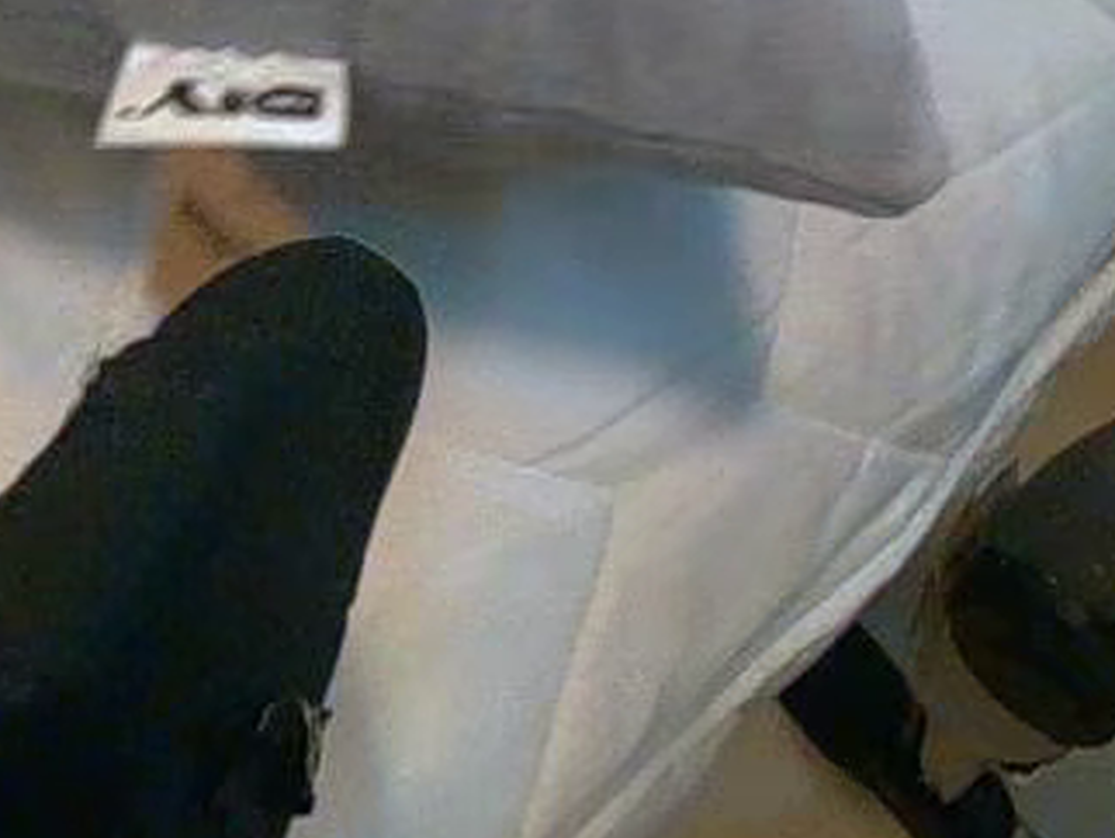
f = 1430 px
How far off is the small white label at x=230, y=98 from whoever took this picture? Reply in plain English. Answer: In this image, the depth of the small white label at x=230, y=98 is roughly 16.0 cm.
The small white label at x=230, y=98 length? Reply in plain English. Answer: From one end to the other, the small white label at x=230, y=98 is roughly 2.6 cm.
